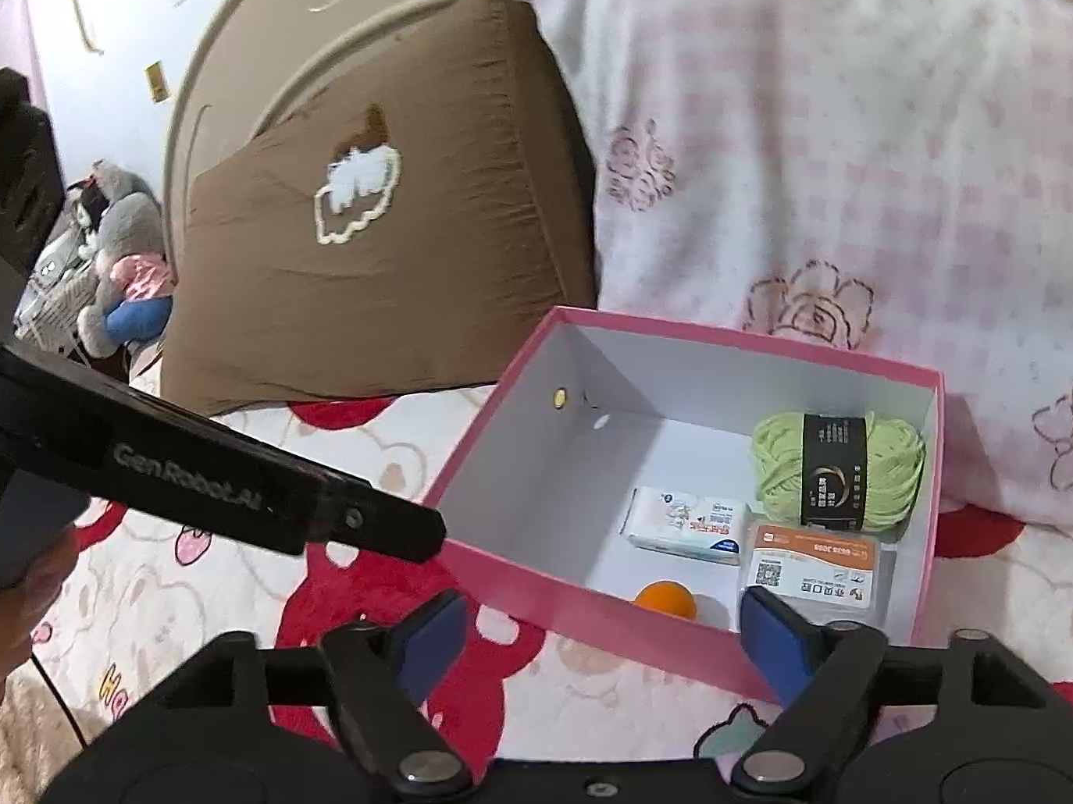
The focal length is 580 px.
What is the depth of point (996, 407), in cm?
32.2
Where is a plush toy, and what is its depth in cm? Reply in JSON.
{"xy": [119, 261], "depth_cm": 85.0}
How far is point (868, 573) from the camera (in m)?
0.331
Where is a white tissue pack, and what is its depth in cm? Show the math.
Location: (686, 521)
Edge pixels: (627, 516), (743, 535)
Size in pixels = √((743 - 627)² + (535 - 516)²) = 118 px
True size ≈ 8.2 cm
Depth = focal length × true size / size in pixels = 580 × 8.2 / 118 = 40.3 cm
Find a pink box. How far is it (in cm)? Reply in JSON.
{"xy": [589, 604], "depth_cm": 29.9}
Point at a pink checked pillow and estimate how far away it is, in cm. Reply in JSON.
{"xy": [876, 160], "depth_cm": 29.9}
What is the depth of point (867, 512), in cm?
34.3
